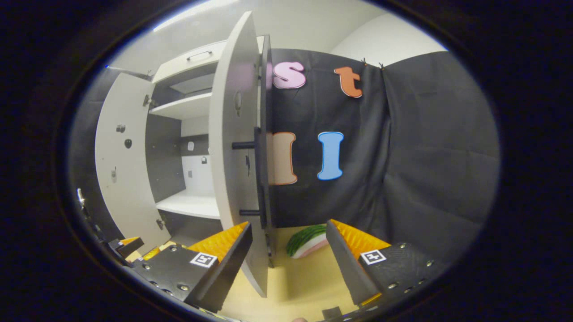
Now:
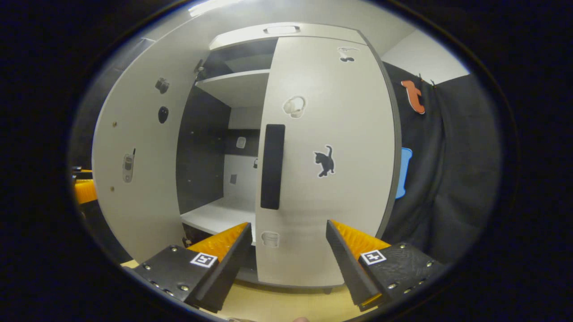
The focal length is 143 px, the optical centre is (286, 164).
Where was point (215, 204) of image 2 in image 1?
[180, 194]
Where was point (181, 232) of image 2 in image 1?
[157, 215]
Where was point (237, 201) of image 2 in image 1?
[196, 190]
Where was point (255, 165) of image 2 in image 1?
[203, 161]
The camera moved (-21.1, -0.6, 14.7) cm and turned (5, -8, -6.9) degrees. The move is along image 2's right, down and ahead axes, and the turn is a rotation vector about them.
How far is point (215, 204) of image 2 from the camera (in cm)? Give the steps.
Match in image 1: (180, 194)
Lens distortion: too large to triangulate
Depth by eye ≈ 43.5 cm
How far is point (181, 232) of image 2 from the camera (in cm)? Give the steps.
Match in image 1: (157, 215)
Lens distortion: too large to triangulate
Depth by eye ≈ 26.2 cm
